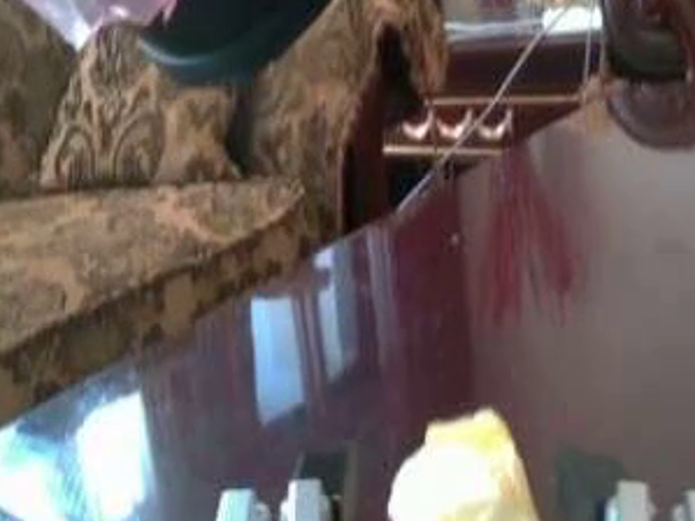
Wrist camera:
Point (15, 40) is at a depth of 1.32 metres.
Of the two, point (19, 150) and point (482, 115), the farther is point (482, 115).
Point (12, 108) is at a depth of 1.31 metres.
Between point (247, 257) and point (49, 338), the one that lies farther from the camera is point (247, 257).
Point (12, 108) lies at a distance from point (19, 368) of about 0.68 metres.
The 3D distance between point (49, 338) and point (15, 40) comes to 0.71 metres.
The camera is separated from point (19, 368) by 0.74 metres.
Taking depth into account, point (482, 115) and point (19, 150) are 0.94 metres apart.
